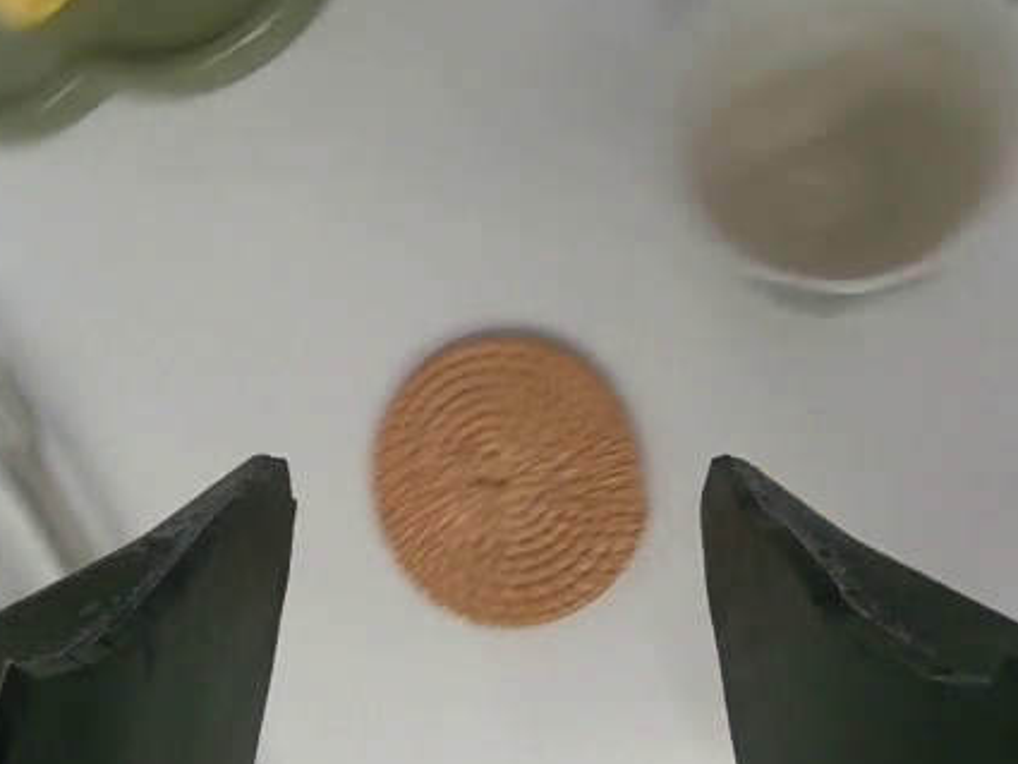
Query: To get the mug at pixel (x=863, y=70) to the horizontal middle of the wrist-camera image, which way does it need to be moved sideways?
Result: left
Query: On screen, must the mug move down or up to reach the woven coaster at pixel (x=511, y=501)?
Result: down
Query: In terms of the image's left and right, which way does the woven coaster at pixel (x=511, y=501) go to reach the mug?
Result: right
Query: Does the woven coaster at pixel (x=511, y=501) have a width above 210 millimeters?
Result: no
